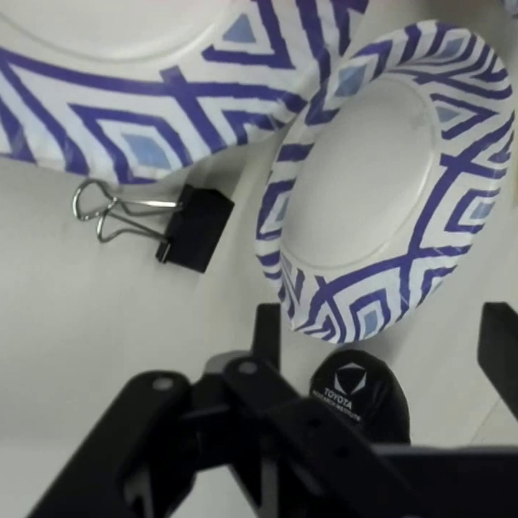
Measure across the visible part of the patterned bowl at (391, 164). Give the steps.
Real size ≈ 13.8 cm
Edge pixels: (289, 317), (484, 42)
Apparent size = sqrt((484 - 289)^2 + (317 - 42)^2) = 337 px
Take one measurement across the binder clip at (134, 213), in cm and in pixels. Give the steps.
Real size ≈ 5.6 cm
Edge pixels: (73, 198), (221, 234)
Apparent size = sqrt((221 - 73)^2 + (234 - 198)^2) = 152 px
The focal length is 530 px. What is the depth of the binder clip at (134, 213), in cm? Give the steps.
Distance from the camera = focal length * real size / apparent size = 530 * 5.6 / 152 = 19.5 cm
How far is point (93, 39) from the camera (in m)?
0.161
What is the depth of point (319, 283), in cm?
27.0
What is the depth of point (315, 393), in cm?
31.1
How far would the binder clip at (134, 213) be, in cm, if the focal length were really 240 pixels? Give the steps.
Distance from the camera = focal length * real size / apparent size = 240 * 5.6 / 152 = 8.8 cm
